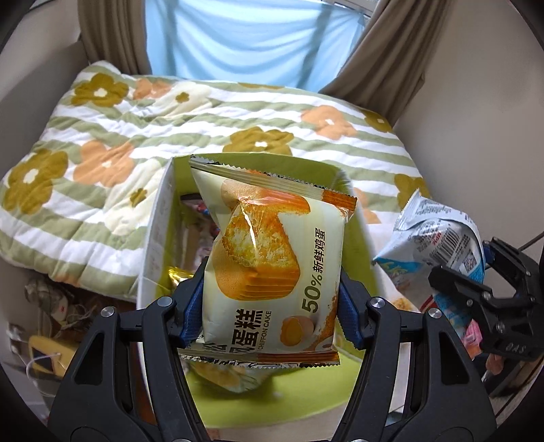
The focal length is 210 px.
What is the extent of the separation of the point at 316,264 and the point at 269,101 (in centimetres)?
98.3

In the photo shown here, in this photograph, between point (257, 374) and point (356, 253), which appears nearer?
point (257, 374)

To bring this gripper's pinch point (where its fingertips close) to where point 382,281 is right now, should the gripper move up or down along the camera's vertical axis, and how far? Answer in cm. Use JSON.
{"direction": "down", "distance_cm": 4.9}

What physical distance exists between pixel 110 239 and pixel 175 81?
859mm

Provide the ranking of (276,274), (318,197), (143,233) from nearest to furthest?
(276,274), (318,197), (143,233)

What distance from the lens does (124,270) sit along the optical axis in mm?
404

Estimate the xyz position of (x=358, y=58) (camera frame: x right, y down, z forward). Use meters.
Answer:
(0.495, -0.848, 0.886)

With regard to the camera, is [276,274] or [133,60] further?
[133,60]

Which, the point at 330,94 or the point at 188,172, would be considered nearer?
the point at 188,172

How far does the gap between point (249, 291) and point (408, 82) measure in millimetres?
1500

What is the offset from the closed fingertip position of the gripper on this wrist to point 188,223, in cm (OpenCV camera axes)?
(-13.0, -1.2, 17.9)

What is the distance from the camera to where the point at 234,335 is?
72 millimetres

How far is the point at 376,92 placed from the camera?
111.9 centimetres

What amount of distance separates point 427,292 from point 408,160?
1027 mm

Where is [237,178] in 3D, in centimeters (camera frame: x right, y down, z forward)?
(-1.6, -1.5, 9.9)

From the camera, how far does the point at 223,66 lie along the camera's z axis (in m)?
1.093

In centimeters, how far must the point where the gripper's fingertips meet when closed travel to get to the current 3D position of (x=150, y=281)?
13.8

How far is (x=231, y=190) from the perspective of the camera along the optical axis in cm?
9.2

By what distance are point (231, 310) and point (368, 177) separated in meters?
0.819

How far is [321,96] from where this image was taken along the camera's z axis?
40.13 inches

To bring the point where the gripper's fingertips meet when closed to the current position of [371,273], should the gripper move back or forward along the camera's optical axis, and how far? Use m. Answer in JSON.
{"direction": "forward", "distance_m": 0.090}

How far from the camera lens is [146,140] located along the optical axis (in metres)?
0.663

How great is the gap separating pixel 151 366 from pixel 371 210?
2.496 ft

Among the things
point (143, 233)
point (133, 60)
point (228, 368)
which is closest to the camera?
point (228, 368)

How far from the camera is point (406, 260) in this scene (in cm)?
12.5

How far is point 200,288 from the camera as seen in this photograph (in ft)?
0.276

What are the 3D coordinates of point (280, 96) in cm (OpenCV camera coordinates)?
(4.7, -56.0, 94.0)
